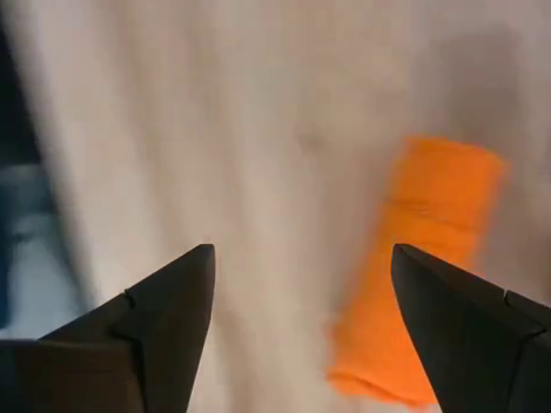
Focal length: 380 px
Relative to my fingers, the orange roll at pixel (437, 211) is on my right.
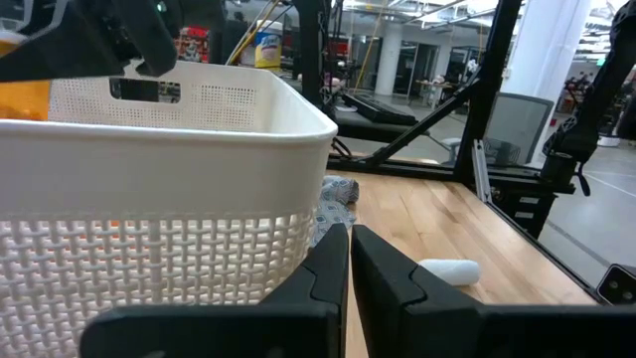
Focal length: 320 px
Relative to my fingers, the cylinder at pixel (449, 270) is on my right.
